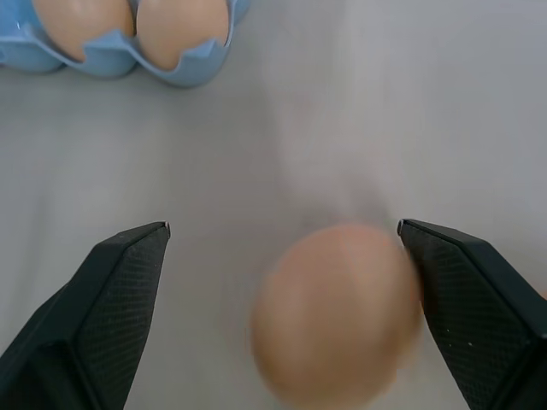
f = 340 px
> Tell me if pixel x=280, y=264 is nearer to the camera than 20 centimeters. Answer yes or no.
yes
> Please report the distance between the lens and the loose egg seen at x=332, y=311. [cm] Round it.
approx. 7 centimeters
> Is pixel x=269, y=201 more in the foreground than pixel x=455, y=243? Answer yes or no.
no
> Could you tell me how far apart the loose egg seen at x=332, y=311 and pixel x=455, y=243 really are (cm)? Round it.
approx. 3 centimeters
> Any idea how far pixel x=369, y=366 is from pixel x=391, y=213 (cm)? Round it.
approx. 5 centimeters
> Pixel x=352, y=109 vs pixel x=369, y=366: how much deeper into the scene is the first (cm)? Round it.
approx. 6 centimeters
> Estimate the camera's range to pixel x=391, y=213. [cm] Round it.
approx. 11 centimeters
